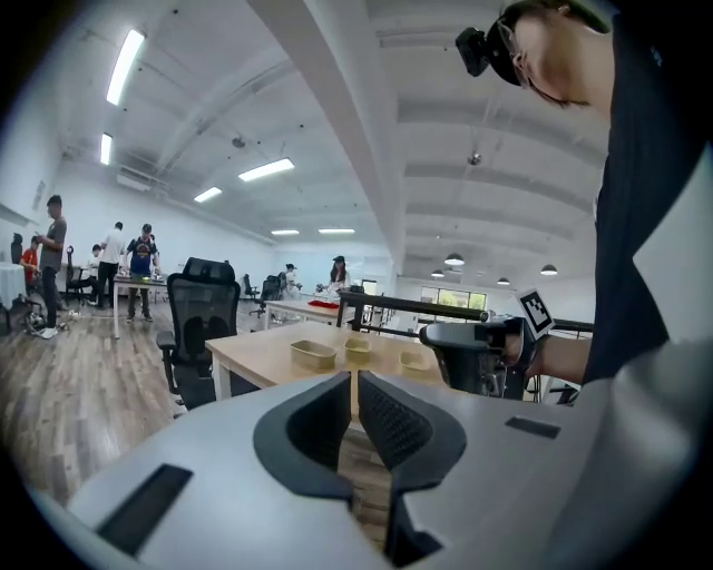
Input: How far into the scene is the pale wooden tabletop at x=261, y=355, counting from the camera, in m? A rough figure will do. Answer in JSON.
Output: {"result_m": 0.56}
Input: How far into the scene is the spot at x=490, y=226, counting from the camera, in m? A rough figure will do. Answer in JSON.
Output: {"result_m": 4.18}
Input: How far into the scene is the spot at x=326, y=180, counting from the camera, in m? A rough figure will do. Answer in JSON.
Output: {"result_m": 3.84}
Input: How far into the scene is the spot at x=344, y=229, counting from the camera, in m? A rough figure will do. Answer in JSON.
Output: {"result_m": 5.38}
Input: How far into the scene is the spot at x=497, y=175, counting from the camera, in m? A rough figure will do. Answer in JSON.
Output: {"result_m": 2.51}
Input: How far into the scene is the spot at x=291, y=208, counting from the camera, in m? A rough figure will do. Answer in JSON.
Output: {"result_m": 5.34}
